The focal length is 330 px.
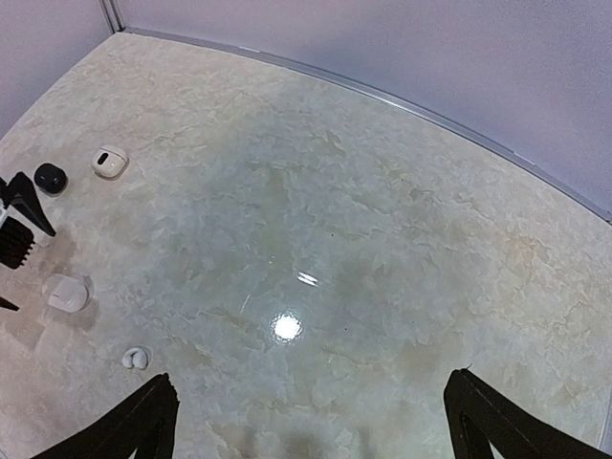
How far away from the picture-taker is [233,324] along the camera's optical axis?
1.028ft

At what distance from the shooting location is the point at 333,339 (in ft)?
1.021

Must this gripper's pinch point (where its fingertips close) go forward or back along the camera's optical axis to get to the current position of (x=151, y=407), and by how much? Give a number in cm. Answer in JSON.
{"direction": "back", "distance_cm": 1.7}

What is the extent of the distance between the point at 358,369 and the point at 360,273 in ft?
0.333

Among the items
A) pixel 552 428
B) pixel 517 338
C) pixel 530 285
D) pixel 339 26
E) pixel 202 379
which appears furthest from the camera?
pixel 339 26

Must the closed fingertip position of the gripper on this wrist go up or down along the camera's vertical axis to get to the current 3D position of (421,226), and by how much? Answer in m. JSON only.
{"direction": "up", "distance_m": 0.055}

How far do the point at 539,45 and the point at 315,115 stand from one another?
0.334 meters

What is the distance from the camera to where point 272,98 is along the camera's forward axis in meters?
0.460

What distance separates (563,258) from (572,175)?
6.73 inches

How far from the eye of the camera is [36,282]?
313mm

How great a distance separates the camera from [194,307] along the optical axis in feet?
1.045

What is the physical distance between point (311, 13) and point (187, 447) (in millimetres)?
584

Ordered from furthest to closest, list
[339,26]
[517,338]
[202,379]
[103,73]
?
[103,73] > [339,26] > [517,338] > [202,379]

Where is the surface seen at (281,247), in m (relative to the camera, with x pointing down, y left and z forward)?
(0.021, 0.028, 0.354)

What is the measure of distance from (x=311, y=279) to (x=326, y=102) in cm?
27.0

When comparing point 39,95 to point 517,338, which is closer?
point 517,338

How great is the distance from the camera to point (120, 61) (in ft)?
1.682

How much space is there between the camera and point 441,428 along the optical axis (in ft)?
0.883

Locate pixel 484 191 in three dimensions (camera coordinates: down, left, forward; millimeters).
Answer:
(-50, -244, 403)

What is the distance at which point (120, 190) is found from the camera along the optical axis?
378mm

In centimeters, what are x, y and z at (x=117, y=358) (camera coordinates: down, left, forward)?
(13.8, 20.1, 28.6)

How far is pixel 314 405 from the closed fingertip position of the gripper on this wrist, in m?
0.221

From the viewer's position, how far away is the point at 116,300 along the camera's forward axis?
0.314m

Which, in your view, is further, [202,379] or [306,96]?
[306,96]

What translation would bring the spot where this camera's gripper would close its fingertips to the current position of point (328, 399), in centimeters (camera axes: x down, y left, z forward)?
(11.2, -1.9, 19.0)

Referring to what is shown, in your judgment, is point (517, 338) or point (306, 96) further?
point (306, 96)

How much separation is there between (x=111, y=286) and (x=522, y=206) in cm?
54.5
